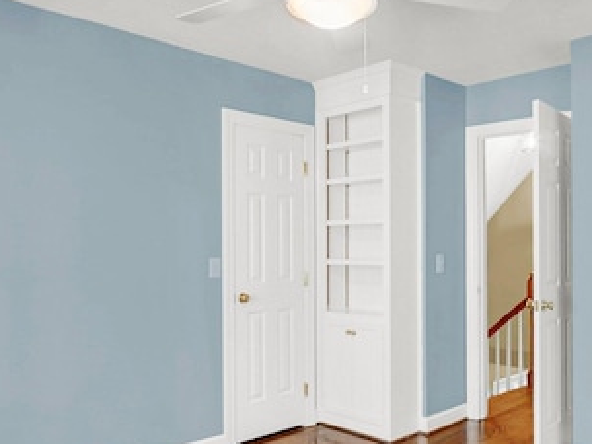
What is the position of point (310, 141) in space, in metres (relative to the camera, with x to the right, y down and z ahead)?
(0.11, -0.58, 4.48)

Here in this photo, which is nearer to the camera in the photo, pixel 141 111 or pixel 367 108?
pixel 141 111

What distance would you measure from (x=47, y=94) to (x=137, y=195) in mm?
695

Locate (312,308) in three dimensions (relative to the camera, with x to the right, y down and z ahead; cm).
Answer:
(12, 62, 446)

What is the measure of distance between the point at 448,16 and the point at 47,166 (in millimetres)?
2162

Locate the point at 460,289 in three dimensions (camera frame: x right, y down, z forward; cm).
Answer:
(122, 50, 457)

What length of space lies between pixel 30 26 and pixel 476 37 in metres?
2.34

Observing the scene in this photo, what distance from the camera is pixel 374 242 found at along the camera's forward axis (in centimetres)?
444

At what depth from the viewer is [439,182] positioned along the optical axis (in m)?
4.41

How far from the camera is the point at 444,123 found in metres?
4.44

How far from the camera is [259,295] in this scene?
416cm

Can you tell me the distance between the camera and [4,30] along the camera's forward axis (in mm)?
3080

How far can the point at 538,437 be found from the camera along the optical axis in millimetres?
3286

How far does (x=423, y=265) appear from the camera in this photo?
429 cm

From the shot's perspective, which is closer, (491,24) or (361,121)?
(491,24)

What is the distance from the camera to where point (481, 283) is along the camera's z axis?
4569 mm

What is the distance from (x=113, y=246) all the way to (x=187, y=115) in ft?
2.97

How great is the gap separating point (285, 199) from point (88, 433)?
190 centimetres

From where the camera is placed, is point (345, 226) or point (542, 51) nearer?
point (542, 51)

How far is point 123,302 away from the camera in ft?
11.4

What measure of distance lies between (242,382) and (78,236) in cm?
143

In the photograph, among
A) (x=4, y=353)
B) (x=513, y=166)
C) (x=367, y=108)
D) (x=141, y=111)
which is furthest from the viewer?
(x=513, y=166)

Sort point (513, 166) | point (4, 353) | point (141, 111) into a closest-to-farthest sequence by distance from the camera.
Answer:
point (4, 353), point (141, 111), point (513, 166)
